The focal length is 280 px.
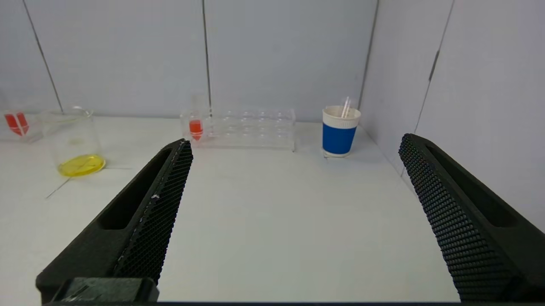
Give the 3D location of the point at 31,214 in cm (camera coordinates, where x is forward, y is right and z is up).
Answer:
(39.0, -34.5, -8.2)

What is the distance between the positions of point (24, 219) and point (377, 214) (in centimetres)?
50.5

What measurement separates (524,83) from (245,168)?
0.41 m

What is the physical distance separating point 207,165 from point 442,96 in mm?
406

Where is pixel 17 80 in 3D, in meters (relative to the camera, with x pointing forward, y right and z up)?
(0.700, -0.653, 0.193)

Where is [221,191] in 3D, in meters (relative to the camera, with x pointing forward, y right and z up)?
(0.458, -0.087, -0.057)

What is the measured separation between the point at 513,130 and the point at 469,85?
0.289ft

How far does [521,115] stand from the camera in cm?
28.0

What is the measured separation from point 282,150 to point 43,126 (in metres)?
0.41

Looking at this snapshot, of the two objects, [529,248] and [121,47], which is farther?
[121,47]

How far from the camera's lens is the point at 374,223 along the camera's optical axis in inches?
15.91

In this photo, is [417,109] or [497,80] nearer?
[497,80]

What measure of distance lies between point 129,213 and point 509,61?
1.250 feet

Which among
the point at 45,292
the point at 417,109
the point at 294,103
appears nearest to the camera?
the point at 45,292

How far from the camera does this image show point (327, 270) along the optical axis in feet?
1.07

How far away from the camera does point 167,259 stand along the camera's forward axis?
33.2 cm

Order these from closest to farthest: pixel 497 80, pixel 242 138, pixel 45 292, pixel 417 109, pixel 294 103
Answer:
pixel 45 292, pixel 497 80, pixel 417 109, pixel 242 138, pixel 294 103

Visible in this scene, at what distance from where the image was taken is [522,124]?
279 mm

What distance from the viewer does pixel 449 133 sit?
0.38 metres

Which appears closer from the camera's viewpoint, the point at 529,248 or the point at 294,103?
the point at 529,248

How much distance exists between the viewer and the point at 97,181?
0.47 metres

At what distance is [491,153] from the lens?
314 millimetres

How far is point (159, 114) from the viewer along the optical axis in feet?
2.45
